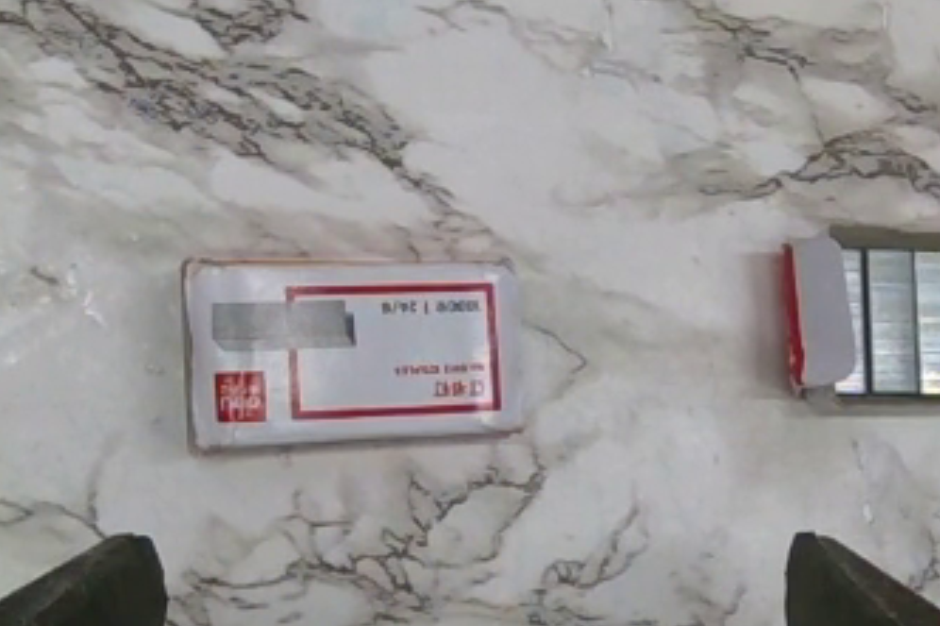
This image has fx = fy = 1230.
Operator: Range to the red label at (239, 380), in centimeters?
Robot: approx. 24.2 centimeters
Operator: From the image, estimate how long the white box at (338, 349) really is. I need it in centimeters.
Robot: approx. 6.6 centimeters
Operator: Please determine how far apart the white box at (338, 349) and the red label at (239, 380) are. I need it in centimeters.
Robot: approx. 2.1 centimeters
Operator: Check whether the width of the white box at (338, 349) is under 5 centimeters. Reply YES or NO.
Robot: YES
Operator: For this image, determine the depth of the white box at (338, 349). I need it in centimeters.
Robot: approx. 24.8 centimeters
